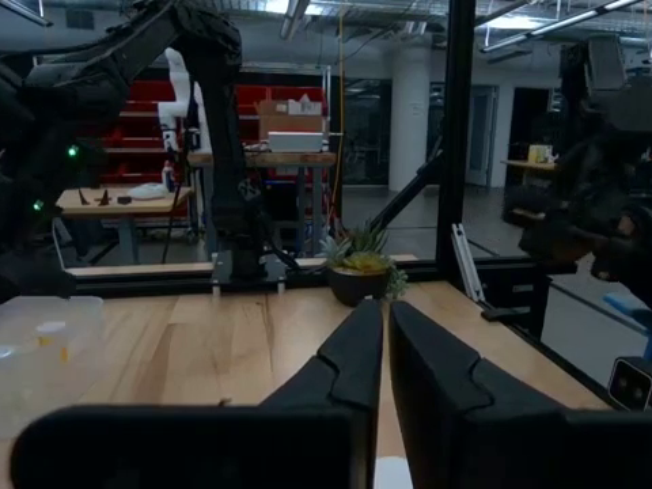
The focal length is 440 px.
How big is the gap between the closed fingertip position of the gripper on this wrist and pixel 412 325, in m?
0.02

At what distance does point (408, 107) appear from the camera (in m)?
5.20

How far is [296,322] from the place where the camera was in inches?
25.10

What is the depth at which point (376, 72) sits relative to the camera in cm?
515.7

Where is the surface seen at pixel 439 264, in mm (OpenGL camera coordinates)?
(219, -38, -837)

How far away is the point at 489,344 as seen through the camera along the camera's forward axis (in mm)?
573

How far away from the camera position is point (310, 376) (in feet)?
0.22

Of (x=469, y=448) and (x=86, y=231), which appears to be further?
(x=86, y=231)

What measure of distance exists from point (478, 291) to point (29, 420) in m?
0.63

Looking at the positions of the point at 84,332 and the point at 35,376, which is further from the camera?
the point at 84,332

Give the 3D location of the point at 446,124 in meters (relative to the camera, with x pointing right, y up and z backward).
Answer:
(0.214, 0.214, -0.772)

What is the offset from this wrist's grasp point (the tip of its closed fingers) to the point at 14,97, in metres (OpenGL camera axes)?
(-0.267, 0.139, -0.259)

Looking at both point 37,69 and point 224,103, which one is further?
point 224,103

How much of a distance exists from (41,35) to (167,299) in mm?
5213

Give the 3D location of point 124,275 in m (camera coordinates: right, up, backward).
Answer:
(-0.357, -0.055, -0.798)

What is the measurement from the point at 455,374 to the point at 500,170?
566.1cm

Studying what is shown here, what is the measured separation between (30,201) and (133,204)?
76.66 inches

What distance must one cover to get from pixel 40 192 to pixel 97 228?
9.873ft

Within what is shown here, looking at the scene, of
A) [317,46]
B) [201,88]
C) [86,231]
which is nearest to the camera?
[201,88]

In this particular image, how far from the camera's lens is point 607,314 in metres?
2.86

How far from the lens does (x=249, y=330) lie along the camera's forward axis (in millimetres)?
612

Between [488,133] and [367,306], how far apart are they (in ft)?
18.41

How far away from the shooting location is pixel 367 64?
5142 mm

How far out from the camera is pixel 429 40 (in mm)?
5154

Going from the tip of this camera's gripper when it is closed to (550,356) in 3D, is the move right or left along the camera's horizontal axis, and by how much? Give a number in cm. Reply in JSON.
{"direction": "right", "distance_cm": 27.0}

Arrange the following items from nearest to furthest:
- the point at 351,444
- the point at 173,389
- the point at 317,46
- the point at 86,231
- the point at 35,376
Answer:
the point at 351,444
the point at 35,376
the point at 173,389
the point at 86,231
the point at 317,46

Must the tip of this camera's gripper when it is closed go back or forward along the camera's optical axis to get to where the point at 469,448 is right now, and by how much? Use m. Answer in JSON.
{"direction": "back", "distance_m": 0.053}
